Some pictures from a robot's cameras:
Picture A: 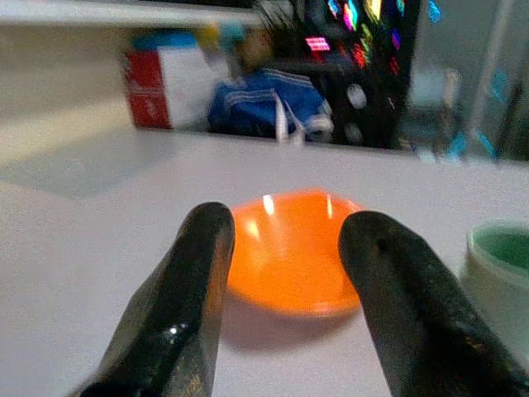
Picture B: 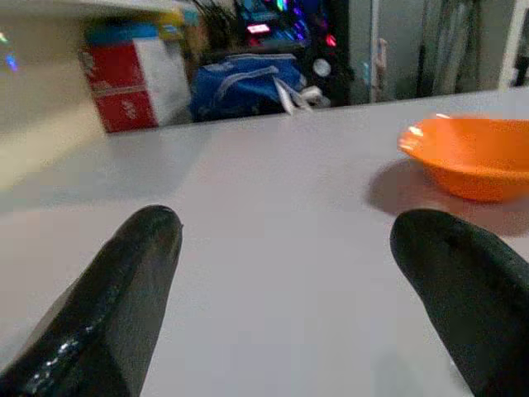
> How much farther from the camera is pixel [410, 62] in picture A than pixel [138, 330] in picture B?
102.0 centimeters
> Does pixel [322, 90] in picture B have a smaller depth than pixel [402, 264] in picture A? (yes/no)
No
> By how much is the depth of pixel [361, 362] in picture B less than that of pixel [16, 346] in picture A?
8.7 centimeters
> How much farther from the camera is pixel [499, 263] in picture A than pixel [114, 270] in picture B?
20.3 centimeters
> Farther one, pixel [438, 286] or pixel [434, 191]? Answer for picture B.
Pixel [434, 191]
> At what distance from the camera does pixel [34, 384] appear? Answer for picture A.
Roughly 25.3 centimeters
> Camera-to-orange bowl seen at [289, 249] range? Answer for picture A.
Roughly 37.0 centimeters
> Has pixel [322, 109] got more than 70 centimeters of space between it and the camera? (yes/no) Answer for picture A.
Yes
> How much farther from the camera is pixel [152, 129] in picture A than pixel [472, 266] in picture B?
87.9 centimeters
